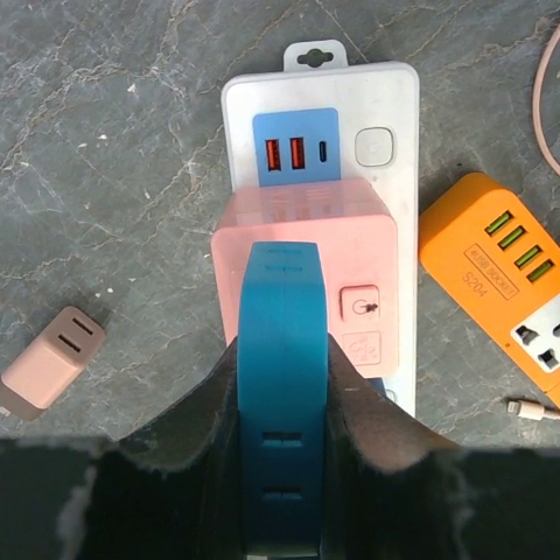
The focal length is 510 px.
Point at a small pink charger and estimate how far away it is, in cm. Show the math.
Pixel: (47, 364)
Edge pixels: (29, 345), (69, 384)
Size in pixels = sqrt((69 - 29)^2 + (384 - 345)^2) = 56 px
True size ≈ 2.5 cm
Depth = focal length * true size / size in pixels = 510 * 2.5 / 56 = 22.8 cm
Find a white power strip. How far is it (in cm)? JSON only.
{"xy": [389, 99], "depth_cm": 19.7}
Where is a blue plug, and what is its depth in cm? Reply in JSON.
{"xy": [282, 292], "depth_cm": 9.5}
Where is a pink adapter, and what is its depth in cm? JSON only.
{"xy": [348, 251], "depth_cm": 15.8}
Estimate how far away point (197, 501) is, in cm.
6.7
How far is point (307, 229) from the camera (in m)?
0.156
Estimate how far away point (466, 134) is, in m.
0.231
